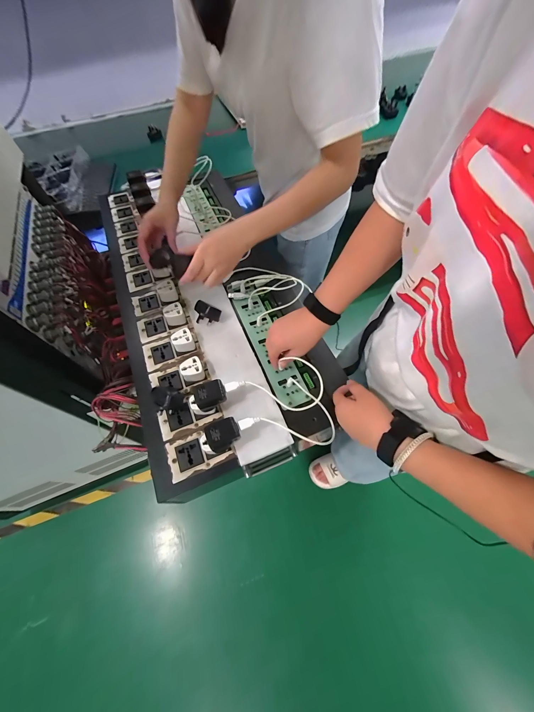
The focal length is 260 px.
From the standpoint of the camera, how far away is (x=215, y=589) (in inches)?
41.05

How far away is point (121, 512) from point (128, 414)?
116.7cm

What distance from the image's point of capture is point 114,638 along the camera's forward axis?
3.263 feet

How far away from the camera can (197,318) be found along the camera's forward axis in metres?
0.55

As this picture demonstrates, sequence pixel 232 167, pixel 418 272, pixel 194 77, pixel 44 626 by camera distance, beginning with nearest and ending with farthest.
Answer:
pixel 418 272 < pixel 194 77 < pixel 232 167 < pixel 44 626

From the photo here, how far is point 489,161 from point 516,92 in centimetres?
3.9

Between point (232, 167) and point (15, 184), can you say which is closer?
point (15, 184)

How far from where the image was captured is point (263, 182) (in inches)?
25.16

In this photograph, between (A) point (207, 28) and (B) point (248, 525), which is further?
(B) point (248, 525)

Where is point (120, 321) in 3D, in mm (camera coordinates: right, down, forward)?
(-355, -83, 635)

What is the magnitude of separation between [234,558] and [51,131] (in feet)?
6.90

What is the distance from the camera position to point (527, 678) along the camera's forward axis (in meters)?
1.03

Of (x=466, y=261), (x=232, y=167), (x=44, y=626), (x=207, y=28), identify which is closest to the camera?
(x=466, y=261)

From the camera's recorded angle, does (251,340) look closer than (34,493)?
Yes

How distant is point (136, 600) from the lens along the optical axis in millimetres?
1076

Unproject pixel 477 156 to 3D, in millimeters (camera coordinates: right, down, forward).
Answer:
(138, -131, 172)

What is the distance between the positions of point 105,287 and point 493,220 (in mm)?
760

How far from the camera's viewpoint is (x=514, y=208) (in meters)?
0.16

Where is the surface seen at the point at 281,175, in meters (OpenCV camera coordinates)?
(0.033, -0.407, 0.590)

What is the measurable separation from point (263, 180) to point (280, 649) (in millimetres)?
1458

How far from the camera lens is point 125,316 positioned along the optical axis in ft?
2.17

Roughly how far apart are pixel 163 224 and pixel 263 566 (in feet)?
4.29

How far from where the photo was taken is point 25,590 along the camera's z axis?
105.7 centimetres
